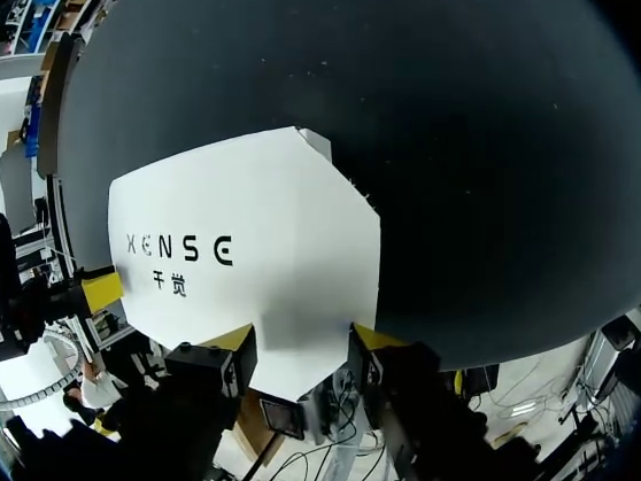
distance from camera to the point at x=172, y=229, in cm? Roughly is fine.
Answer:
13 cm
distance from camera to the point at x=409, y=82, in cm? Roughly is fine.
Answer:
11 cm
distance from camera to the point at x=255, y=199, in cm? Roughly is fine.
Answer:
11 cm
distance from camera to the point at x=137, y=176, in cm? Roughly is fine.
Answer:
14 cm
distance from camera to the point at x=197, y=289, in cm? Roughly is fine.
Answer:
13 cm
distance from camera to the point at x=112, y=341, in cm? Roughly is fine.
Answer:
83 cm
